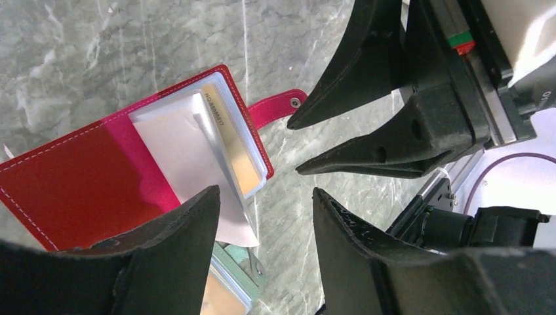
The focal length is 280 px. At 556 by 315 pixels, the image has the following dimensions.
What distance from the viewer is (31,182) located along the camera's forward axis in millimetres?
137

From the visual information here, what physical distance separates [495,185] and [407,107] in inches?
27.00

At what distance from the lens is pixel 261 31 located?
0.245 meters

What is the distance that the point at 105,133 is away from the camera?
6.51 inches

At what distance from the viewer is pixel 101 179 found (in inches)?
6.39

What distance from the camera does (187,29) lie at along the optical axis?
0.205 m

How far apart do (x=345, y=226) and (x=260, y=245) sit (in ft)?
0.600

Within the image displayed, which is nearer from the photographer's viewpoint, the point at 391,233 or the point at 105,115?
the point at 105,115

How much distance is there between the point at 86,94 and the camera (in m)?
0.171

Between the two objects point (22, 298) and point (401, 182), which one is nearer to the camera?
point (22, 298)

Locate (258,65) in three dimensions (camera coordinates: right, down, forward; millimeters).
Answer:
(-17, -81, 245)

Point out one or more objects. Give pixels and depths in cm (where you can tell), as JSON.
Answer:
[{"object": "sleeves", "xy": [229, 144]}, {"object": "holder", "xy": [79, 183], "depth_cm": 15.2}]

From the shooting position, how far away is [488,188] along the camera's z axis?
2.095 ft

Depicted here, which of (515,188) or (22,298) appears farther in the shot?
(515,188)

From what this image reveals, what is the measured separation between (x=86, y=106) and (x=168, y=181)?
6.7 centimetres

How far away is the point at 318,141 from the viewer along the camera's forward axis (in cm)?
29.6

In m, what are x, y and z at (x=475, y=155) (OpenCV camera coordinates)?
(0.409, -0.007, 0.580)

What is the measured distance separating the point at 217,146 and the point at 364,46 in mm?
91
